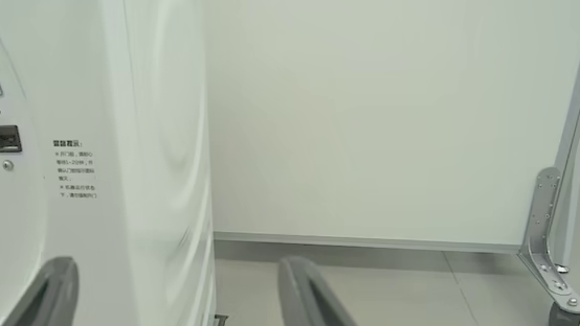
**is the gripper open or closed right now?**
Open, fingers spread apart

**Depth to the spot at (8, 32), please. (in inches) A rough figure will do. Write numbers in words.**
Thirteen inches

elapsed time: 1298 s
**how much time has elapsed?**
1298 s have elapsed.

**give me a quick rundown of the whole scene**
A white machine with a ribbed side and some printed Chinese text stands on the left, next to a large plain white panel. A metal bracket is at the right edge, and light tiled floor shows below the panel. Two grey gripper fingers poke in from the bottom of the frame.

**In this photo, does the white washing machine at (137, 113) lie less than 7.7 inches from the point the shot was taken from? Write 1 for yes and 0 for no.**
0

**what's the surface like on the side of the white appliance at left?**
It has smooth, wavy ridges molded into the white panel.

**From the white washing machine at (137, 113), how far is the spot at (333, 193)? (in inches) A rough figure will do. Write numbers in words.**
Twenty-seven inches

